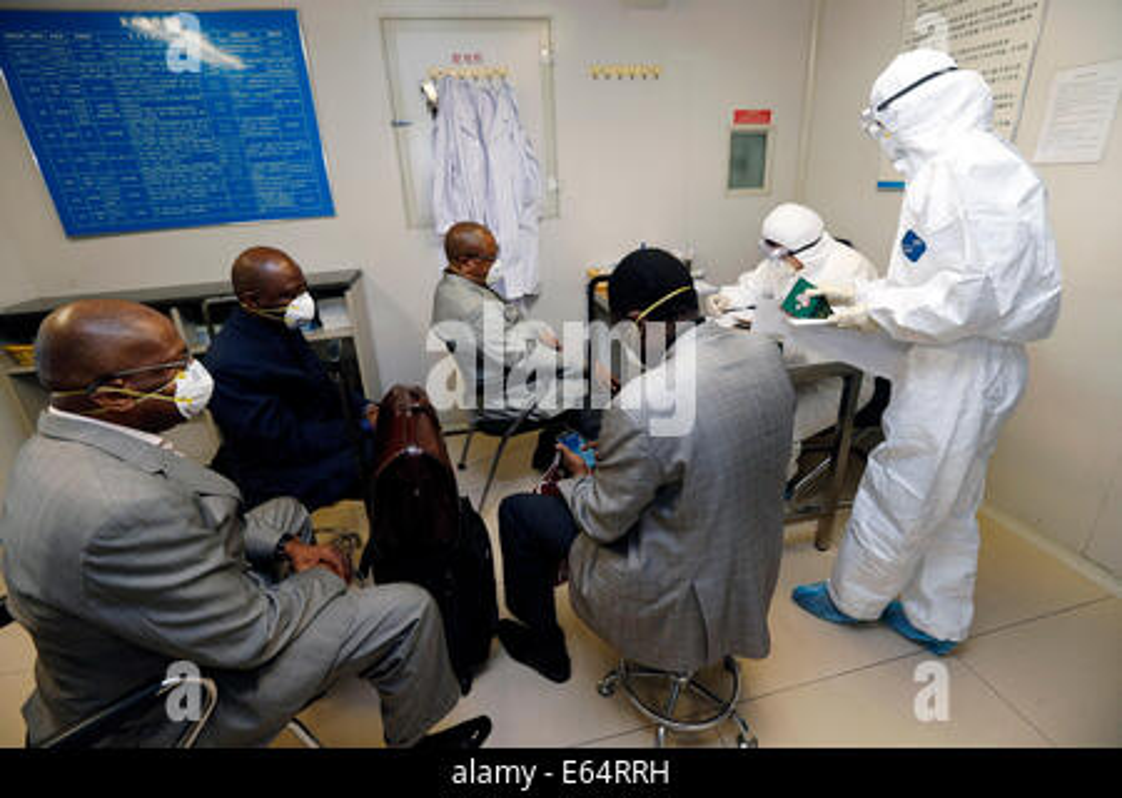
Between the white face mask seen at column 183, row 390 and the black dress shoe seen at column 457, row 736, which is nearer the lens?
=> the white face mask
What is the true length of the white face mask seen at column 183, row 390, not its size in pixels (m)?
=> 0.243 m
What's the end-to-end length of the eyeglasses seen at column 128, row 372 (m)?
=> 0.198 m
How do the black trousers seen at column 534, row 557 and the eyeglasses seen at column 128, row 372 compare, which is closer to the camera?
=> the eyeglasses
